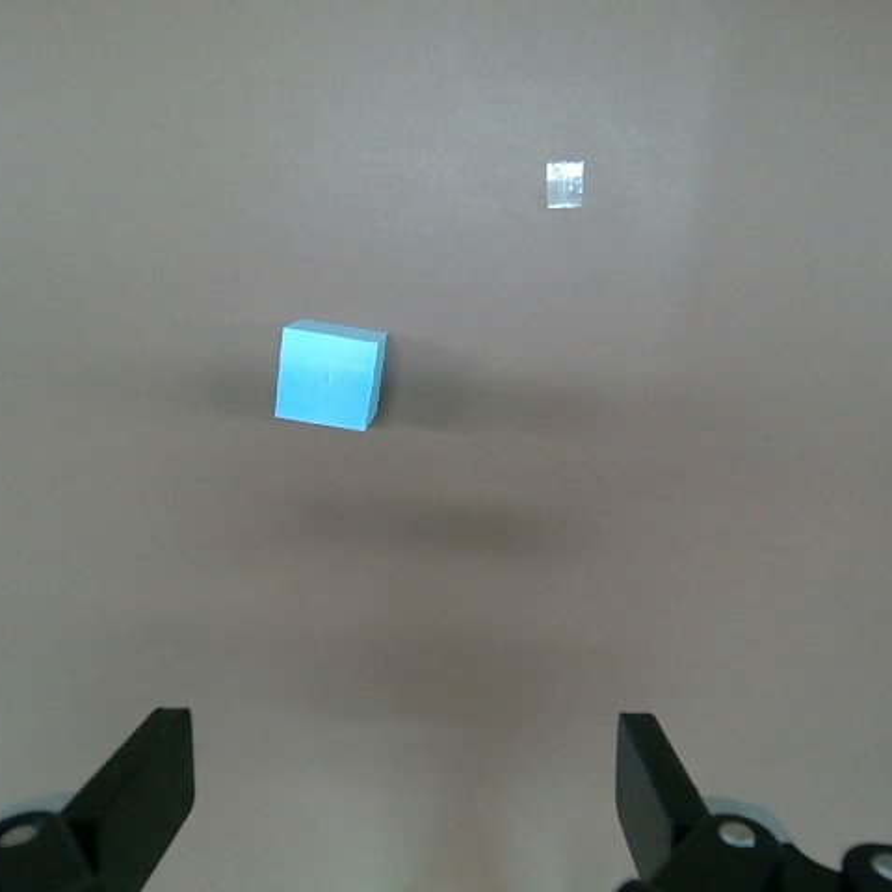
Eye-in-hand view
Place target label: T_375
1. Operator question: is the spot @ (x=329, y=374) to the gripper's left in this view? Return a boolean.
true
2. In the gripper's own coordinates, how far up or down is the spot @ (x=329, y=374) from its approach axis? Give it in cm. Answer in a sentence.
Aligning the fingers with the spot @ (x=329, y=374), as seen in the wrist camera, takes a vertical move of 8.7 centimeters up.
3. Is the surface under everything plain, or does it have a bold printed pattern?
It is a plain greyish surface with no bold printed pattern.
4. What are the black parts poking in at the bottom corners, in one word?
Gripper
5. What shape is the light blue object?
Roughly a cube
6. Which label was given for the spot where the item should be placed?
The place target label is T_375.
7. Guess how far the spot @ (x=329, y=374) is from the lens. Give it in cm. Answer in a sentence.
The camera is separated from the spot @ (x=329, y=374) by 47.2 centimeters.
